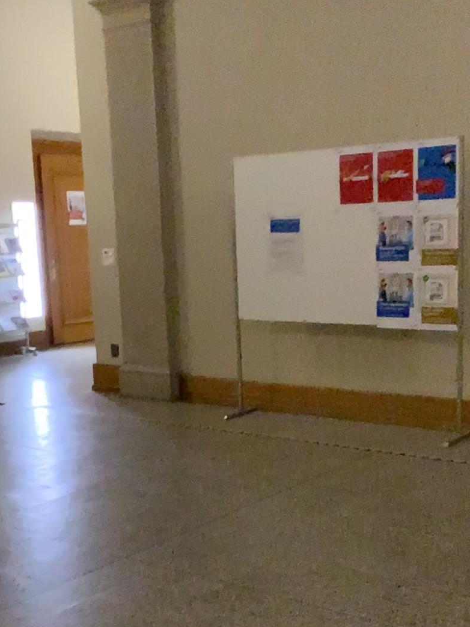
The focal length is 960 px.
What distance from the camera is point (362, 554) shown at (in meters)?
4.08

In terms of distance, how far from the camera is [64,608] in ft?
11.9

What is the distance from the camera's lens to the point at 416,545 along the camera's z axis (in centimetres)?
416

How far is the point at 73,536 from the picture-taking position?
447cm

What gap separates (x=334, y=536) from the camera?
14.2ft
